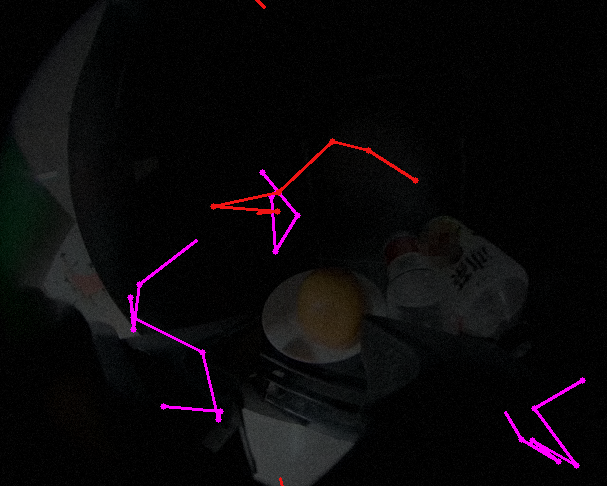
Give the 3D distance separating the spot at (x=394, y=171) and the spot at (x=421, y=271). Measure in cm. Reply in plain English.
roughly 18.2 cm
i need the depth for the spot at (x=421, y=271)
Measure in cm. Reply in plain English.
I'd say 12.7 cm.
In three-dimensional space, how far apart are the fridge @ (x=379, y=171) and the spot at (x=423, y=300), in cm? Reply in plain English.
Roughly 21.6 cm in a straight line.
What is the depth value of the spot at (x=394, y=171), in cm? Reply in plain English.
I'd estimate 21.4 cm.
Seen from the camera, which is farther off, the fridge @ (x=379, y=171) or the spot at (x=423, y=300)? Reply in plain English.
The fridge @ (x=379, y=171), I'd say.
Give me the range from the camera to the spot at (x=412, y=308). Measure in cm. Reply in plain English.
I'd say 11.8 cm.
